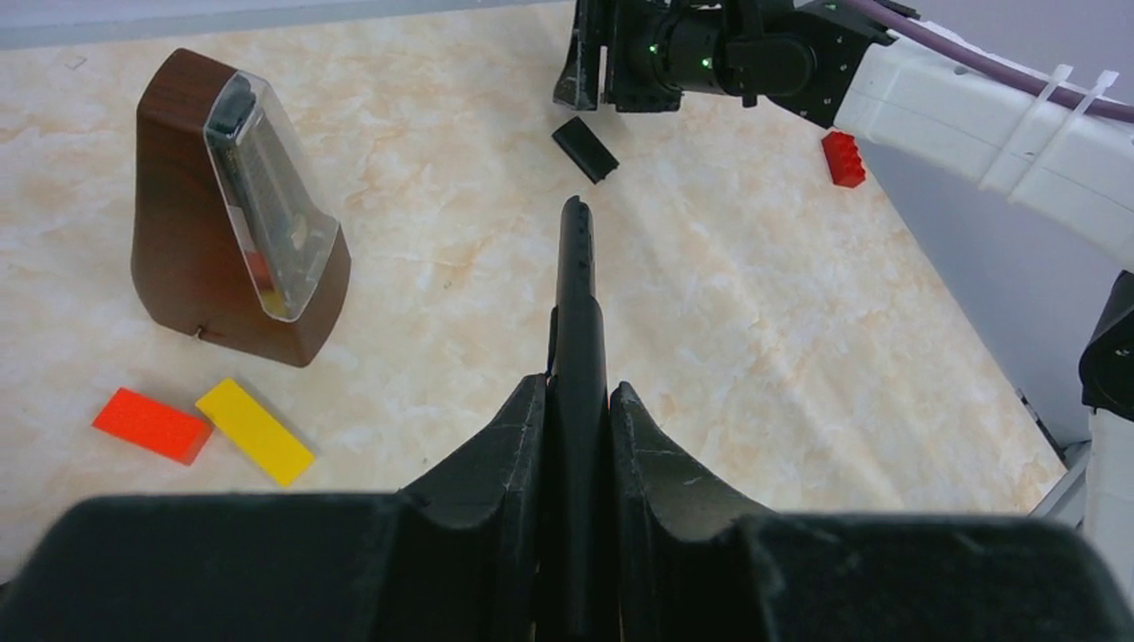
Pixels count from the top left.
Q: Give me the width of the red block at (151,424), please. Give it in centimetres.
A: 2.7 cm
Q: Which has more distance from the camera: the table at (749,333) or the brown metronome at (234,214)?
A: the table
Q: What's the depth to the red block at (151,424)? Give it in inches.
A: 12.9 in
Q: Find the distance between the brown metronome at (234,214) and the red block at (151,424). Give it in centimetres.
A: 15.4 cm
